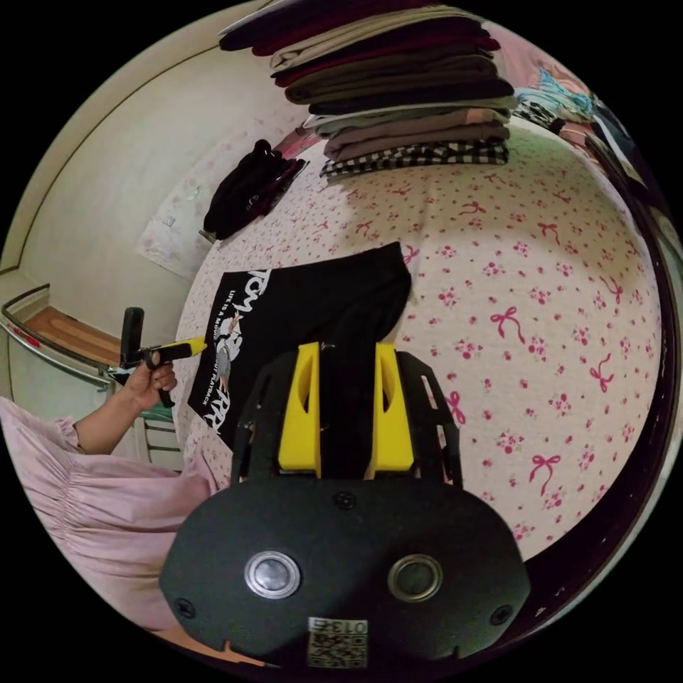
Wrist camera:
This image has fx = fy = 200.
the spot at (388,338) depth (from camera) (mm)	190
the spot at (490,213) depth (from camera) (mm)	165
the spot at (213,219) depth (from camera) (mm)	569
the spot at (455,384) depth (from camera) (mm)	145
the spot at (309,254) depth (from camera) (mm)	308
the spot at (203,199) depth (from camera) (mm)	1441
